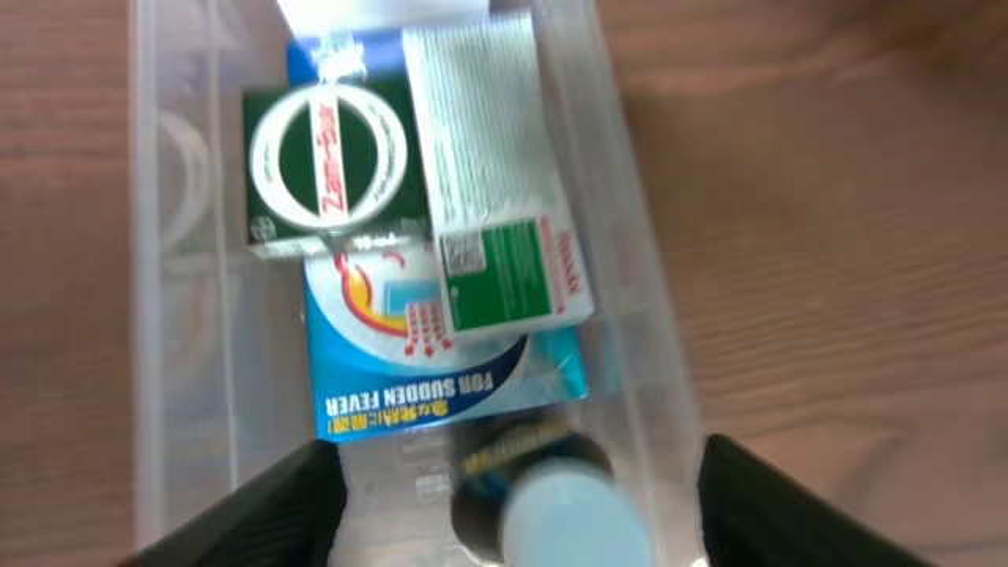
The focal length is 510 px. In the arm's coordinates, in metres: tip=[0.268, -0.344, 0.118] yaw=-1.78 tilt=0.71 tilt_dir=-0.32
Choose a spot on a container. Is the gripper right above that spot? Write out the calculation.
Container: at (222, 419)
Going straight down, the gripper lands at: (477, 436)
Gap right in the picture ≈ -0.108 m
Gap up in the picture ≈ 0.006 m
Picture right, in the arm's axes = (cos(yaw), sin(yaw)) = (cos(-1.78), sin(-1.78)) = (-0.208, -0.978)
Picture up, in the arm's axes = (-sin(yaw), cos(yaw)) = (0.978, -0.208)
Move = gap right * picture right + gap up * picture up = -0.108 * (-0.208, -0.978) + 0.006 * (0.978, -0.208) = (0.028, 0.104) m
Target = tip + move = (0.268, -0.344) + (0.028, 0.104) = (0.296, -0.240) m
Distance to move = sqrt(0.028^2 + 0.104^2) = 0.108 m
Lined up (within 0.02 m)? 0.108 >= 0.02, so no
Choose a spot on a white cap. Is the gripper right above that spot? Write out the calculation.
White cap: at (600, 526)
Going straight down, the gripper lands at: (477, 436)
Gap right in the picture ≈ 0.028 m
Gap up in the picture ≈ -0.018 m
Picture right, in the arm's axes = (cos(yaw), sin(yaw)) = (cos(-1.78), sin(-1.78)) = (-0.208, -0.978)
Picture up, in the arm's axes = (-sin(yaw), cos(yaw)) = (0.978, -0.208)
Move = gap right * picture right + gap up * picture up = 0.028 * (-0.208, -0.978) + (-0.018) * (0.978, -0.208) = (-0.023, -0.024) m
Target = tip + move = (0.268, -0.344) + (-0.023, -0.024) = (0.245, -0.368) m
Distance to move = sqrt((-0.023)^2 + (-0.024)^2) = 0.033 m
Lined up (within 0.02 m)? 0.033 >= 0.02, so no
